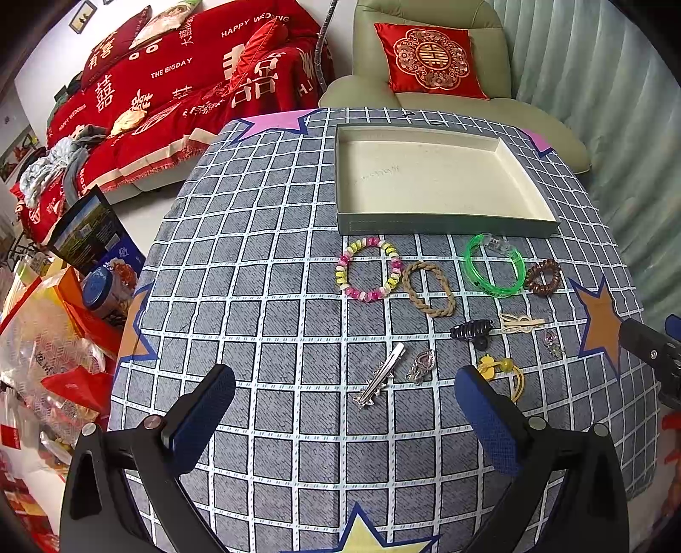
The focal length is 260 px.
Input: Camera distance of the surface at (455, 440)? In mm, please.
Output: 180 mm
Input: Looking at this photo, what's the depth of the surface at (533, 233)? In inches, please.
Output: 10.5 in
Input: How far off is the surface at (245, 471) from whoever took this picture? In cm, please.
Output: 17.4 cm
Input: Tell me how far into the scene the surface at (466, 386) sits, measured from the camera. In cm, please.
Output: 9.2 cm
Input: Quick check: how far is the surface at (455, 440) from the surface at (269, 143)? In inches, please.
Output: 19.3 in
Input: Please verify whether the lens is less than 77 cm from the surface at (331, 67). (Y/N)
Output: N
